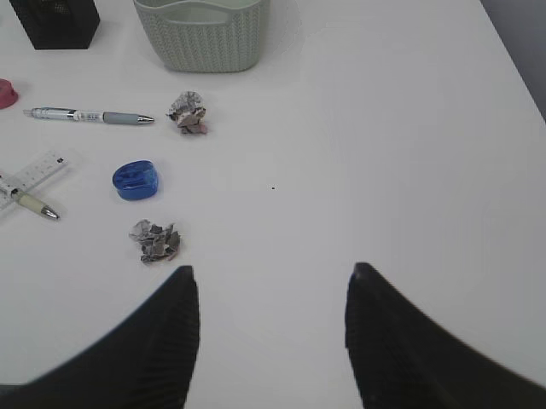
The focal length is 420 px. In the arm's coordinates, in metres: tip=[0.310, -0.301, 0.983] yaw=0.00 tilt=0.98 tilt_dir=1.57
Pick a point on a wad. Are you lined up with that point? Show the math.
Wad: at (155, 241)
Spot straight below the gripper: (265, 383)
Error right in the image ≈ -0.094 m
Error up in the image ≈ 0.111 m
Image right, in the arm's axes = (cos(yaw), sin(yaw)) = (cos(0.00), sin(0.00)) = (1.000, 0.000)
Image up, in the arm's axes = (-sin(yaw), cos(yaw)) = (0.000, 1.000)
Move = error right * image right + error up * image up = -0.094 * (1.000, 0.000) + 0.111 * (0.000, 1.000) = (-0.094, 0.111) m
Target = tip + move = (0.310, -0.301) + (-0.094, 0.111) = (0.216, -0.190) m
Distance to move = sqrt((-0.094)^2 + 0.111^2) = 0.145 m
Lined up (within 0.02 m)? 0.145 >= 0.02, so no
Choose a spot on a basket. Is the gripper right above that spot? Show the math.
Basket: at (203, 32)
Spot straight below the gripper: (265, 383)
Error right in the image ≈ -0.068 m
Error up in the image ≈ 0.353 m
Image right, in the arm's axes = (cos(yaw), sin(yaw)) = (cos(0.00), sin(0.00)) = (1.000, 0.000)
Image up, in the arm's axes = (-sin(yaw), cos(yaw)) = (0.000, 1.000)
Move = error right * image right + error up * image up = -0.068 * (1.000, 0.000) + 0.353 * (0.000, 1.000) = (-0.068, 0.353) m
Target = tip + move = (0.310, -0.301) + (-0.068, 0.353) = (0.242, 0.052) m
Distance to move = sqrt((-0.068)^2 + 0.353^2) = 0.359 m
Lined up (within 0.02 m)? 0.359 >= 0.02, so no
